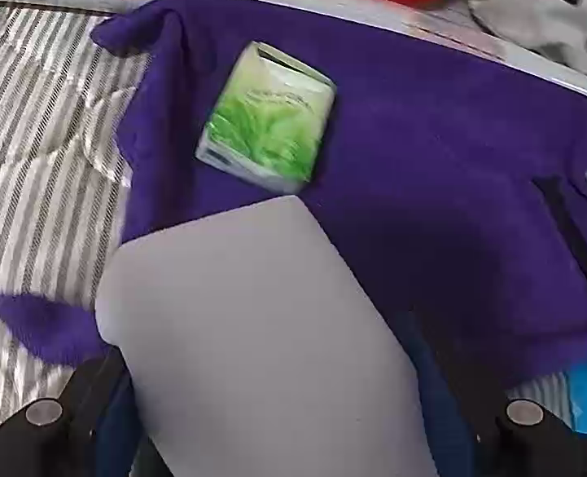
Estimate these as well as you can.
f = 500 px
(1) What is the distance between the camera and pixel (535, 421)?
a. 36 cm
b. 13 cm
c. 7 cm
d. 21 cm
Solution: c. 7 cm
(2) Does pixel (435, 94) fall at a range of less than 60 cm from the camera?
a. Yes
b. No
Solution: a. Yes
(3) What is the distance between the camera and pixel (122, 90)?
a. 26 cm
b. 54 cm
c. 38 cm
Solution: a. 26 cm
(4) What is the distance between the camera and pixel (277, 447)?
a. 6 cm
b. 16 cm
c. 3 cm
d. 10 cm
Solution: d. 10 cm
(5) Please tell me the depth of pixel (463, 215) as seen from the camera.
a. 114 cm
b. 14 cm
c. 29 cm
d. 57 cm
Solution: c. 29 cm
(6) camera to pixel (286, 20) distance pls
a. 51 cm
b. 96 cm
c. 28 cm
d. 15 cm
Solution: c. 28 cm
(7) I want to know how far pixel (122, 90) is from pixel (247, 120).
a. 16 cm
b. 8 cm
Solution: b. 8 cm
